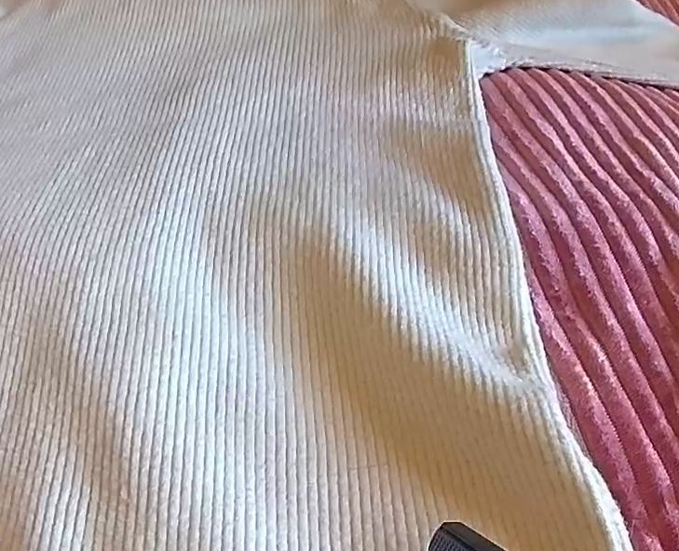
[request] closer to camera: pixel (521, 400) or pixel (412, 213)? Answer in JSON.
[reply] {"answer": "pixel (521, 400)"}
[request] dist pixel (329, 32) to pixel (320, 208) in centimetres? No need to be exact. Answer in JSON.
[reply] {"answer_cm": 17}
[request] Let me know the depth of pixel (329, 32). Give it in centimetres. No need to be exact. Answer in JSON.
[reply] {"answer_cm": 42}
